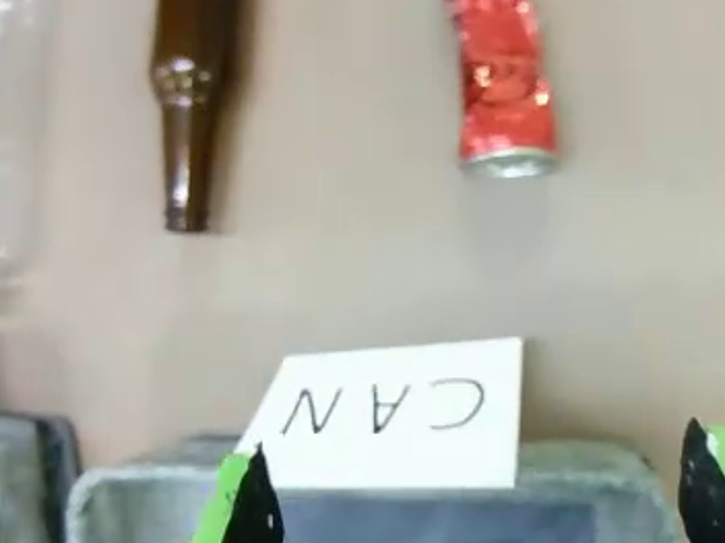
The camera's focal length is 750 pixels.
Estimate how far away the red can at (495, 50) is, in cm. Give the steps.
Actual size ≈ 4.4 cm
Edge pixels: (459, 56), (542, 44)
Size in the image = √((542 − 459)² + (56 − 44)²) = 84 px
Depth = focal length × actual size ÷ size in the image = 750 × 4.4 ÷ 84 = 39.3 cm
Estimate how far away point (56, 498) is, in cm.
40.5
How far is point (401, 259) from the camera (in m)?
0.411
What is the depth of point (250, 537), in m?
0.122
